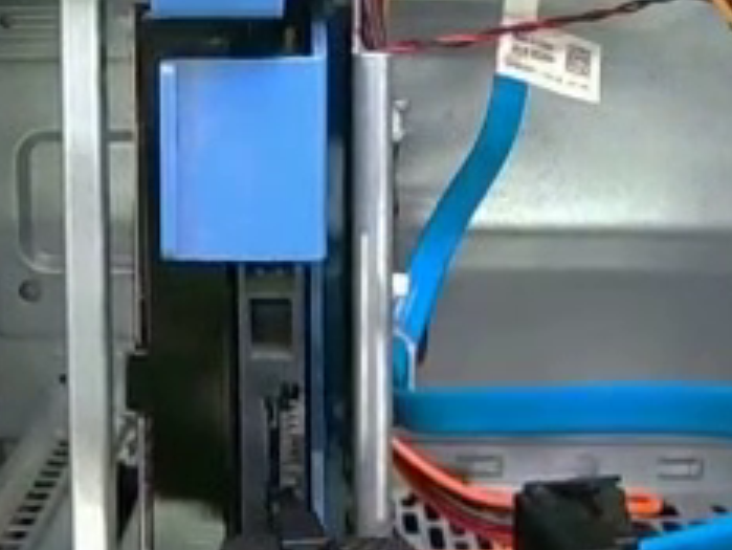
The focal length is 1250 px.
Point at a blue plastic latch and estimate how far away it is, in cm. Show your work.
Position in the image: (240, 121)
Opposite edges: (241, 61), (241, 262)
Apparent size = 262 − 61 = 201 px
Physical size ≈ 2.6 cm
Distance = focal length × physical size ÷ apparent size = 1250 × 2.6 ÷ 201 = 16.2 cm
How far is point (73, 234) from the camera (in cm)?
16.6
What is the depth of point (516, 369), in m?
0.318
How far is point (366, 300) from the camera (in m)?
0.172
